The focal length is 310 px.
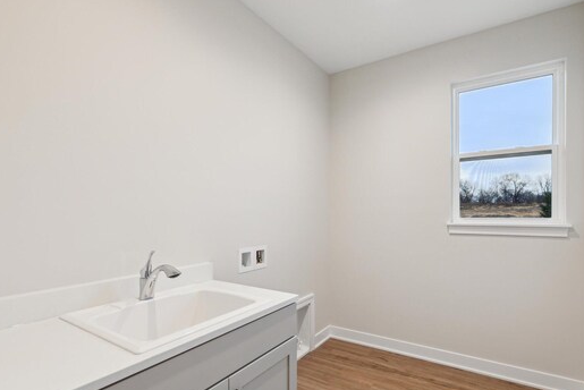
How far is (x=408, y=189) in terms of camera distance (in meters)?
2.66

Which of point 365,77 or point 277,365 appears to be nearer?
point 277,365

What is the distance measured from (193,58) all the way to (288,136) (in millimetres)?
957

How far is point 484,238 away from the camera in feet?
7.69

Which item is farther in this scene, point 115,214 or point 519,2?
point 519,2

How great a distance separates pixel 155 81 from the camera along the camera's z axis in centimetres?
159

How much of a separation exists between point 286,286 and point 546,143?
216 cm

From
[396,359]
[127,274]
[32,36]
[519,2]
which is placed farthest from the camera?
[396,359]

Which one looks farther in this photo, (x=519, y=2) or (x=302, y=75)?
(x=302, y=75)

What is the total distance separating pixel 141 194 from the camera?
1489 millimetres

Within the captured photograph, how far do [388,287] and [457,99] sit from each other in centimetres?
168

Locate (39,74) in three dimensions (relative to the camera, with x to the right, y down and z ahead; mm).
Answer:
(-927, -439, 1198)

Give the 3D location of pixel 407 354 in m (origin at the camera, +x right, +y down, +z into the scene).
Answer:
(0.99, 1.37, 2.59)

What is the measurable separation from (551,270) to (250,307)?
2.15 metres

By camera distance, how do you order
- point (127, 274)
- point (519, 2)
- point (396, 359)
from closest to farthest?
1. point (127, 274)
2. point (519, 2)
3. point (396, 359)

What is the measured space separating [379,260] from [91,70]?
243 cm

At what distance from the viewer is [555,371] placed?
81.2 inches

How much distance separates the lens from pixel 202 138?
5.92 ft

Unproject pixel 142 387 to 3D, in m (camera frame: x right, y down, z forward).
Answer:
(-0.40, 0.51, 0.81)

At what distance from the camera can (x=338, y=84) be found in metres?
3.12

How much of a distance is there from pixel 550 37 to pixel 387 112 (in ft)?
3.85

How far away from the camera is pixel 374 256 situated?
281 cm

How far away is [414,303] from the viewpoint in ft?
8.54
